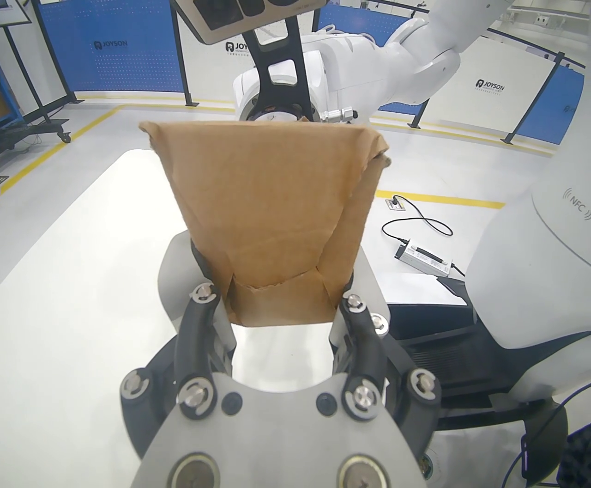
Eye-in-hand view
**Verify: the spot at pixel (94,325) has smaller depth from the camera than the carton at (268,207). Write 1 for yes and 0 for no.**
0

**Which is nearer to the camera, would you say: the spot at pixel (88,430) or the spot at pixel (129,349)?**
The spot at pixel (88,430).

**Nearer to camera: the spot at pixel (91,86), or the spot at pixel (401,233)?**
The spot at pixel (401,233).

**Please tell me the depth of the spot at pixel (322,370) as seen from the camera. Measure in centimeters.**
Roughly 28.8 cm.

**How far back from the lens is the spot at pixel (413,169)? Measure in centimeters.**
Roughly 200.5 cm.

